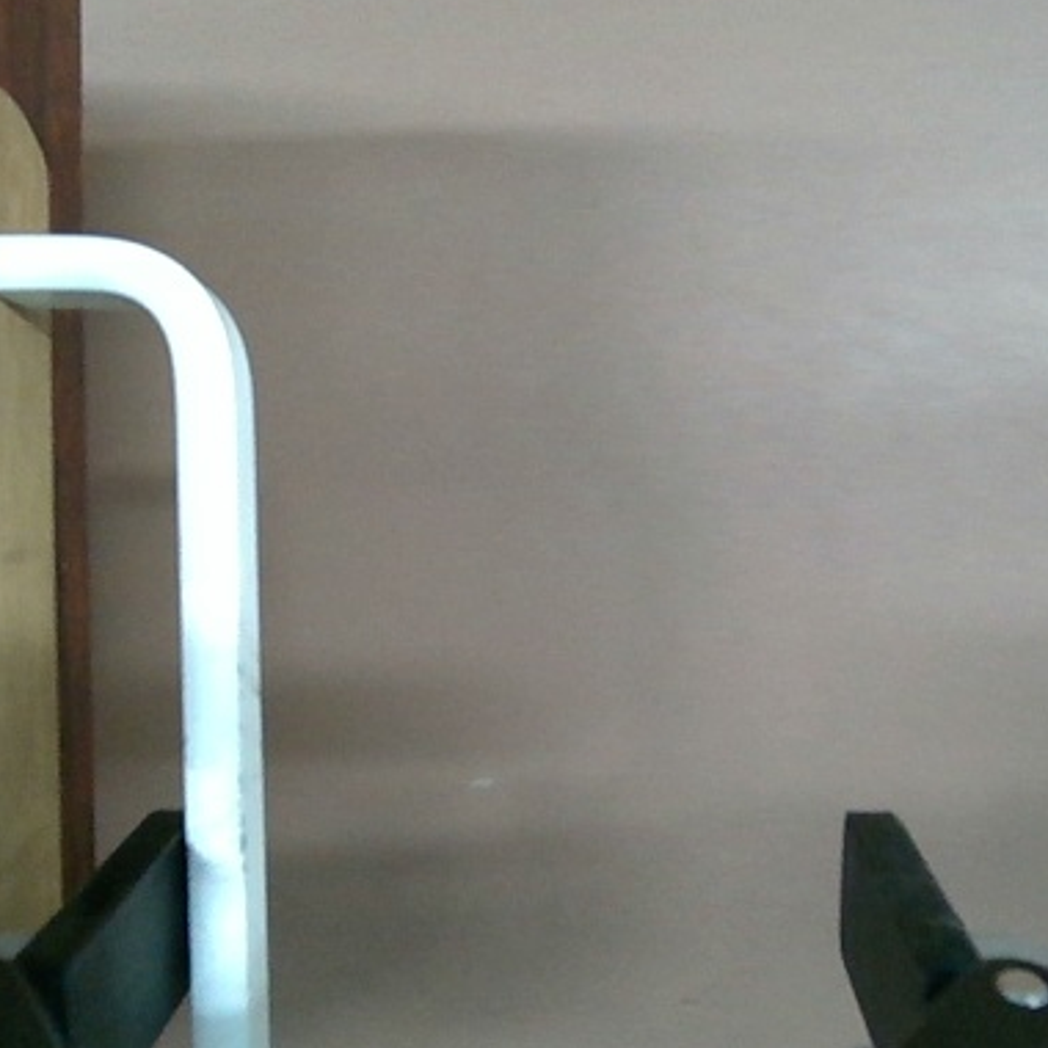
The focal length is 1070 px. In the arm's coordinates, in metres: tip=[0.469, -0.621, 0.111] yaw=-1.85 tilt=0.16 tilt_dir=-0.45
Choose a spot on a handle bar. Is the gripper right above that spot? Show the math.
Handle bar: pixel (219, 655)
Going straight down, the gripper lands at: (549, 765)
Offset right in the image ≈ -0.039 m
Offset up in the image ≈ 0.041 m
Image right, in the arm's axes = (cos(yaw), sin(yaw)) = (cos(-1.85), sin(-1.85)) = (-0.276, -0.961)
Image up, in the arm's axes = (-sin(yaw), cos(yaw)) = (0.961, -0.276)
Move = offset right * image right + offset up * image up = -0.039 * (-0.276, -0.961) + 0.041 * (0.961, -0.276) = (0.050, 0.026) m
New position = tip + move = (0.469, -0.621) + (0.050, 0.026) = (0.519, -0.595) m
Length of the move = sqrt(0.050^2 + 0.026^2) = 0.056 m
Lined up (within 0.02 m)? 0.056 >= 0.02, so no
